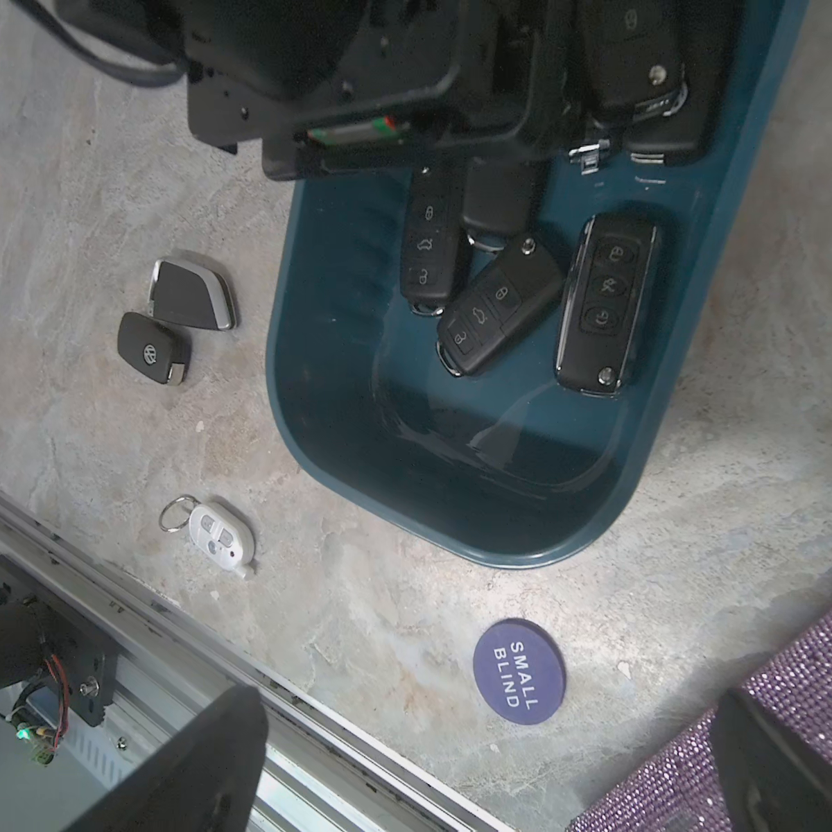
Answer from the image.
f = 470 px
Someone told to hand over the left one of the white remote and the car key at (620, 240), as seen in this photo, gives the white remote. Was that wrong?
no
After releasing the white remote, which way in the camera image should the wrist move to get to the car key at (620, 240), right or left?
right
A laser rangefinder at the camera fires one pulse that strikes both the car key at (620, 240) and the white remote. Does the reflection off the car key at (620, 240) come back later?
no
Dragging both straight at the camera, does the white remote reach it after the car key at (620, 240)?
yes
